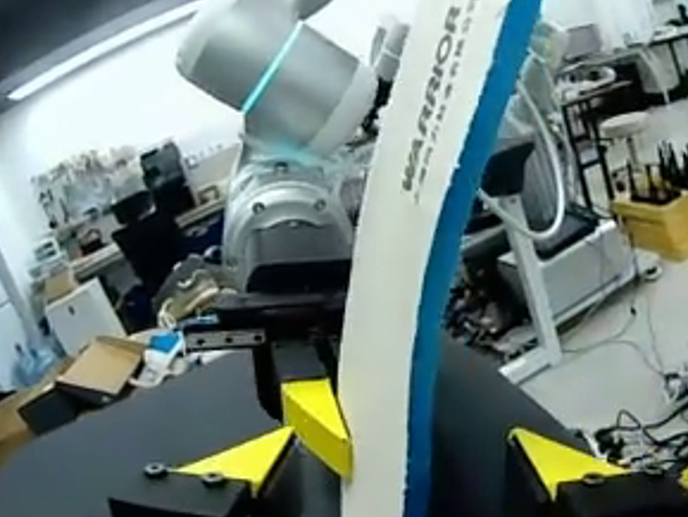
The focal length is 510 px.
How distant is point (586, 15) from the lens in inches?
183.96

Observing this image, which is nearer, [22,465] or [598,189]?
[22,465]

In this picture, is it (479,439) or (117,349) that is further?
(117,349)

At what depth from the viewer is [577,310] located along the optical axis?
1640mm

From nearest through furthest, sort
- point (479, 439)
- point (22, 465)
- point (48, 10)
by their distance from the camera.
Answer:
point (479, 439) → point (22, 465) → point (48, 10)

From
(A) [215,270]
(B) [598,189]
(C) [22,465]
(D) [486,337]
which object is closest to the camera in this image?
(C) [22,465]

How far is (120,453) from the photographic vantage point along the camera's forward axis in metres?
0.506

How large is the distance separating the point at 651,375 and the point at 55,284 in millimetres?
4168

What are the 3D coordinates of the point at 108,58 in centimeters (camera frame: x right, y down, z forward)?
(-227.4, -185.1, 412.1)

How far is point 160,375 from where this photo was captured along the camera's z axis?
4.441ft

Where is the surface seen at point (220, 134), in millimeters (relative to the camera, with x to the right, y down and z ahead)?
(-1138, -1110, 4381)

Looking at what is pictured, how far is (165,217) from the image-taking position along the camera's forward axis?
10.702 feet

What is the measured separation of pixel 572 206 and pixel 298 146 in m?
1.739

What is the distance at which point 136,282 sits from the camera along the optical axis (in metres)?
4.122

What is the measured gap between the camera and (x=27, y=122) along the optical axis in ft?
13.592

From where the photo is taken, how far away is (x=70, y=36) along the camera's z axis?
372.7 cm

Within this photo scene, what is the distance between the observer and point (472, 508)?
26.4 cm

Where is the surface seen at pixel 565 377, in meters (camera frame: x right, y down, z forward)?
(0.698, 0.386, 1.464)

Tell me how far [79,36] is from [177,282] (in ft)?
11.563

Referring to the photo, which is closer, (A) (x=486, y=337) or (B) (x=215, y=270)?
(B) (x=215, y=270)

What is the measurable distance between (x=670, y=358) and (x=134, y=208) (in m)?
3.147

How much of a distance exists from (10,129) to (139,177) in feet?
5.128

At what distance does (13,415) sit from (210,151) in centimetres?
332.2
